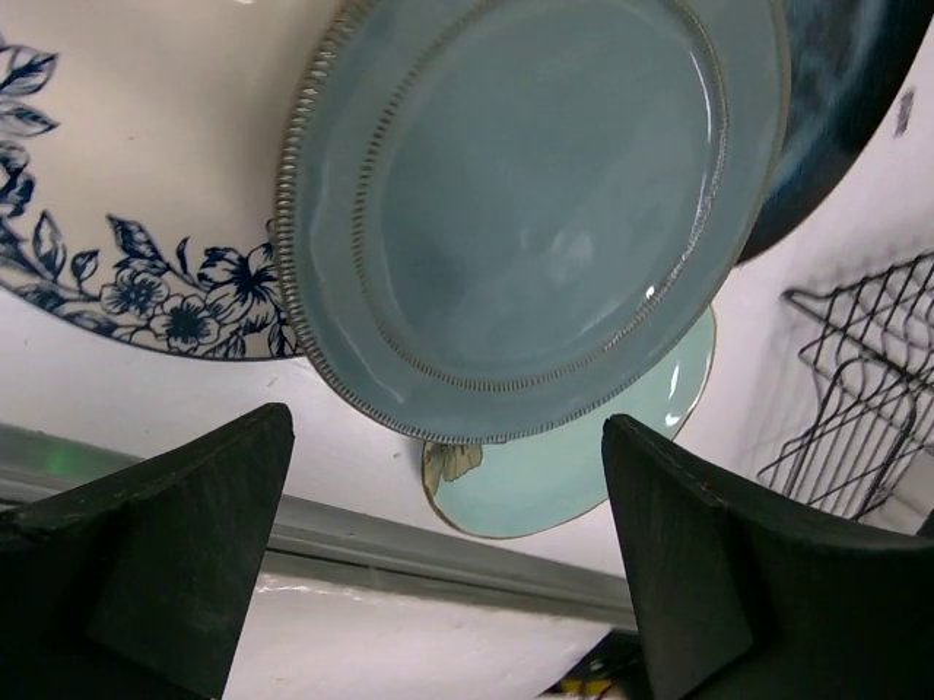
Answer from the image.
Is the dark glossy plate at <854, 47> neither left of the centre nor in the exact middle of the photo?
yes
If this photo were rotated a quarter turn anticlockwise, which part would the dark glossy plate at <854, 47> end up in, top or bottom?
top
